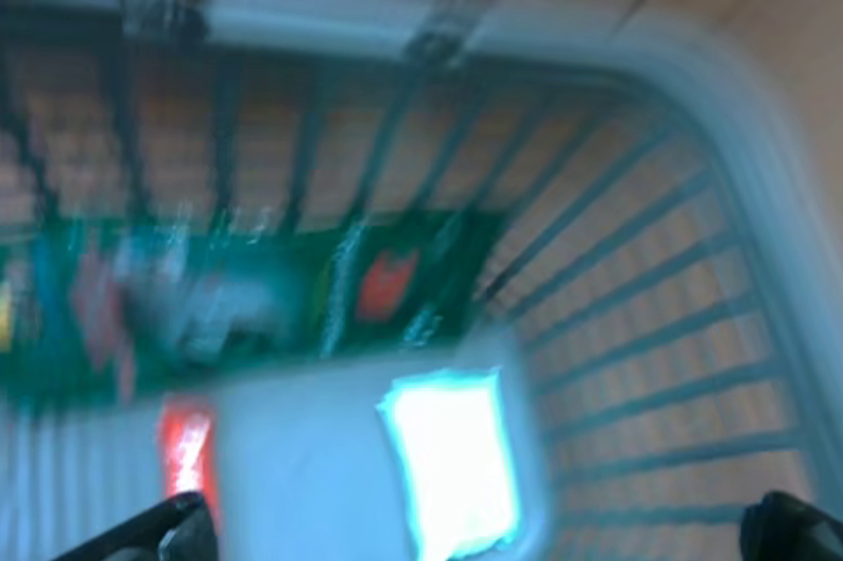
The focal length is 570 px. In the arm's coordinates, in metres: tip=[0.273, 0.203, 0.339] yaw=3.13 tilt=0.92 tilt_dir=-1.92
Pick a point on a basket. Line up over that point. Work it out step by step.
Basket: at (89, 124)
Going straight down, the gripper lands at: (288, 542)
Gap right in the picture ≈ -0.113 m
Gap up in the picture ≈ 0.147 m
Picture right, in the arm's axes = (cos(yaw), sin(yaw)) = (cos(3.13), sin(3.13)) = (-1.000, 0.012)
Picture up, in the arm's axes = (-sin(yaw), cos(yaw)) = (-0.012, -1.000)
Move = gap right × picture right + gap up × picture up = -0.113 × (-1.000, 0.012) + 0.147 × (-0.012, -1.000) = (0.111, -0.148) m
Target = tip + move = (0.273, 0.203) + (0.111, -0.148) = (0.384, 0.055) m
Distance to move = √(0.111² + (-0.148)²) = 0.185 m
Lined up to begin with (within 0.02 m)? 0.185 ≥ 0.02, so no
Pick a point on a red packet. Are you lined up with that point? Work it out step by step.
Red packet: at (187, 433)
Going straight down, the gripper lands at: (288, 542)
Gap right in the picture ≈ -0.071 m
Gap up in the picture ≈ 0.064 m
Picture right, in the arm's axes = (cos(yaw), sin(yaw)) = (cos(3.13), sin(3.13)) = (-1.000, 0.012)
Picture up, in the arm's axes = (-sin(yaw), cos(yaw)) = (-0.012, -1.000)
Move = gap right × picture right + gap up × picture up = -0.071 × (-1.000, 0.012) + 0.064 × (-0.012, -1.000) = (0.070, -0.065) m
Target = tip + move = (0.273, 0.203) + (0.070, -0.065) = (0.343, 0.138) m
Distance to move = √(0.070² + (-0.065)²) = 0.096 m
Lined up (within 0.02 m)? 0.096 ≥ 0.02, so no
